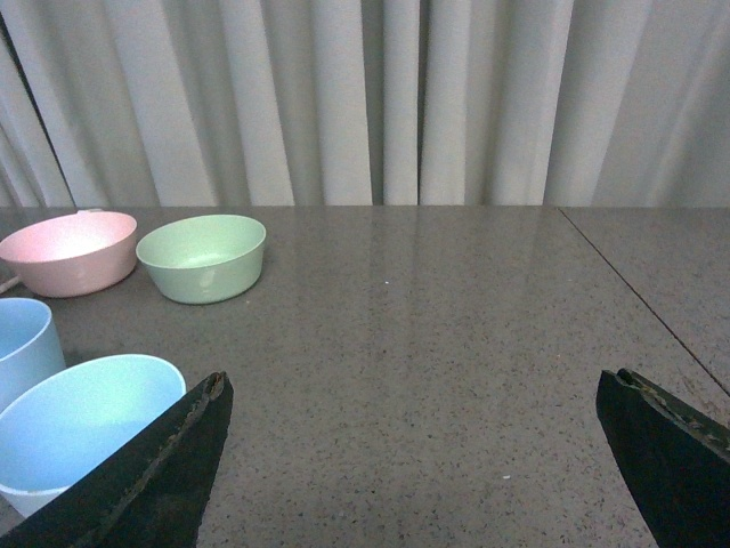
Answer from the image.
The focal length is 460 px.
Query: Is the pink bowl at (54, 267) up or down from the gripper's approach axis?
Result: Down
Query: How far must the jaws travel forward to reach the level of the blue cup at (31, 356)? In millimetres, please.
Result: 111 millimetres
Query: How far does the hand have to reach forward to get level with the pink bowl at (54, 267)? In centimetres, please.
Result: 27 centimetres
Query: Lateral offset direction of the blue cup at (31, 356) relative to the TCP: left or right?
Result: Left
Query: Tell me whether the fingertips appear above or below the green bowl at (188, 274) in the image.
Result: Below
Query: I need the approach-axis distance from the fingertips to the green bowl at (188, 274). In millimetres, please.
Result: 258 millimetres
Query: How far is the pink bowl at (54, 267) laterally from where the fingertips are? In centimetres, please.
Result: Left: 29 centimetres
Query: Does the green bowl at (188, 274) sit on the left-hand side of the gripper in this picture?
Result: Yes
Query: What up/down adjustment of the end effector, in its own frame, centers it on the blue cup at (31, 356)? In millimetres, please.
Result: Down: 86 millimetres
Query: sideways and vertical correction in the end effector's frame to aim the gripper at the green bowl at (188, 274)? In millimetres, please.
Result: Left: 159 millimetres; down: 119 millimetres
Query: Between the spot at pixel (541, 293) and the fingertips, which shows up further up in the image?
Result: The spot at pixel (541, 293)
